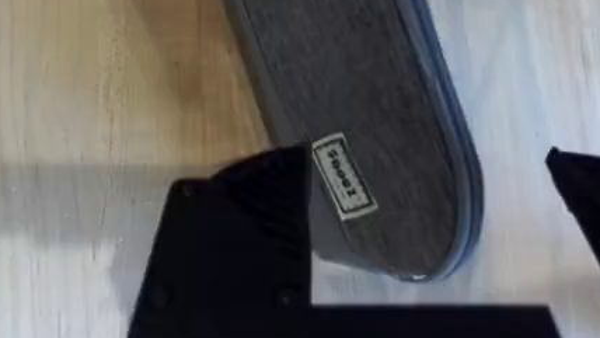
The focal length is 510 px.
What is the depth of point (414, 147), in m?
0.19
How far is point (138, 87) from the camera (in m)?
0.24
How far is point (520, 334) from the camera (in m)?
0.10
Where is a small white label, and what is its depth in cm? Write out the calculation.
Position in the image: (344, 178)
Edge pixels: (323, 138), (361, 217)
Size in the image = sqrt((361 - 323)^2 + (217 - 138)^2) = 88 px
Physical size: about 3.8 cm
Distance = focal length * physical size / size in the image = 510 * 3.8 / 88 = 22.0 cm
